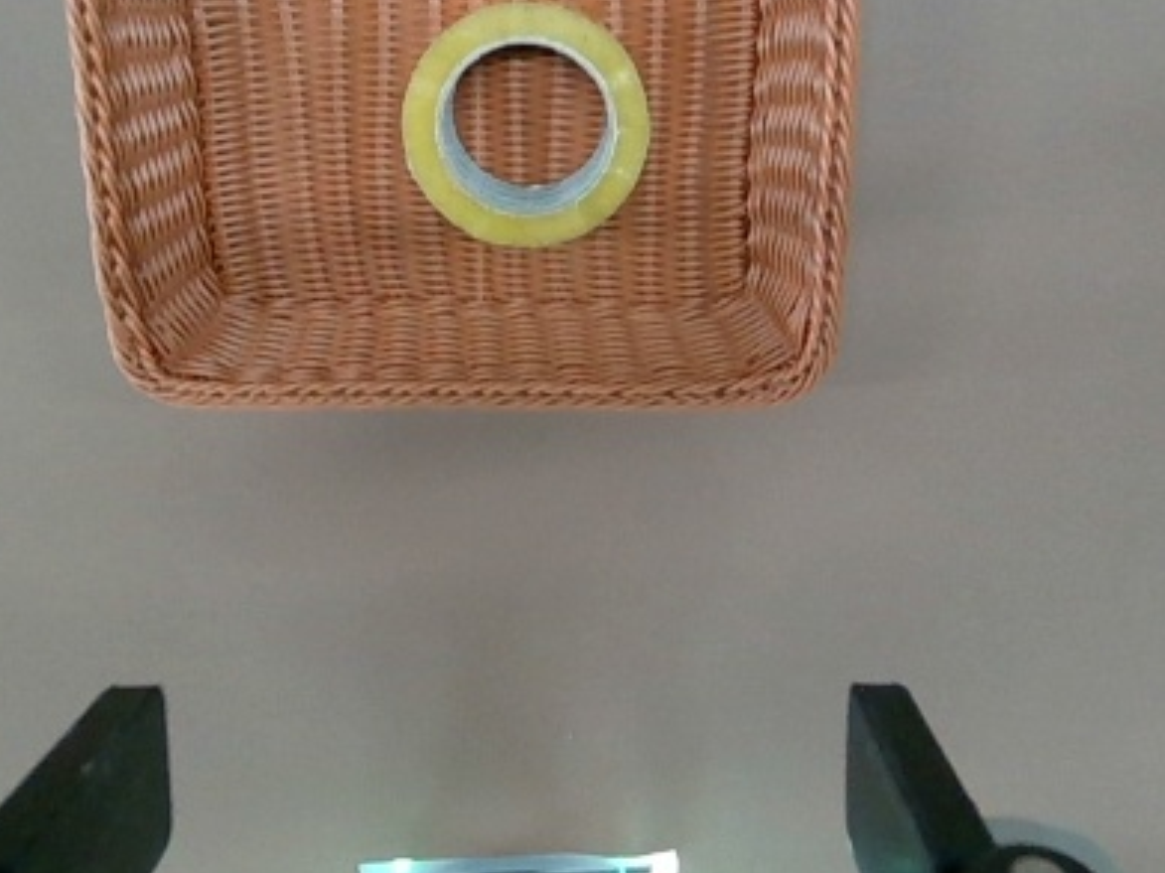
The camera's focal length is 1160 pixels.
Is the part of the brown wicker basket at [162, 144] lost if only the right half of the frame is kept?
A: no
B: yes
B: yes

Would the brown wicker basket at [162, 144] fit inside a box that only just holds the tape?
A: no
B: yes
A: no

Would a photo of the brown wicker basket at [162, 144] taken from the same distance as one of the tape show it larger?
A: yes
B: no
A: yes

